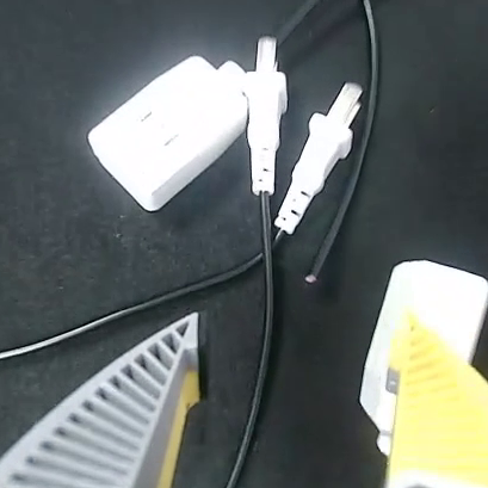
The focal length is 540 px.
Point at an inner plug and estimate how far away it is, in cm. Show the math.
Location: (264, 86)
Endpoints: (265, 37), (265, 192)
Apparent size = 192 − 37 = 155 px
Real size ≈ 5.3 cm
Depth = focal length × real size / apparent size = 540 × 5.3 / 155 = 18.5 cm
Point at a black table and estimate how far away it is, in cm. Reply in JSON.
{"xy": [10, 253], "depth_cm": 18.4}
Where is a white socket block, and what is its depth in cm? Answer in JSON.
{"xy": [168, 129], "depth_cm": 17.7}
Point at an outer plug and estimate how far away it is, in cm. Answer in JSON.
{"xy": [325, 152], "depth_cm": 17.8}
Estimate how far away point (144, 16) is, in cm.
21.0
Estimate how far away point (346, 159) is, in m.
0.20
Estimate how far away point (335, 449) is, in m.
0.17
